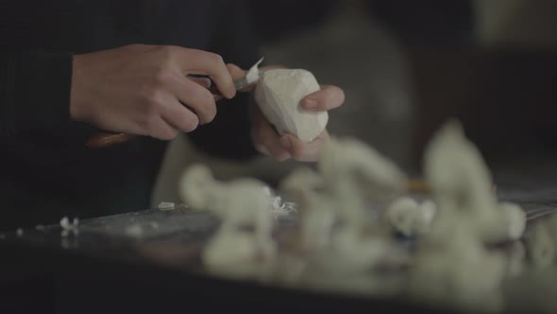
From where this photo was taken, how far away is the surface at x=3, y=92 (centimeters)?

92.3 centimeters

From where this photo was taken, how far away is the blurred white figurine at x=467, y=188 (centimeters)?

70.1 centimeters

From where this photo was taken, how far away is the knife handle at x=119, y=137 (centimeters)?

94.7 centimeters

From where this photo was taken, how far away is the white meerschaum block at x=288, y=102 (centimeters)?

97.3 centimeters

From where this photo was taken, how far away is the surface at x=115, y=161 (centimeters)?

119.9 centimeters

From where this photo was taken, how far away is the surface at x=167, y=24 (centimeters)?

122.3 centimeters

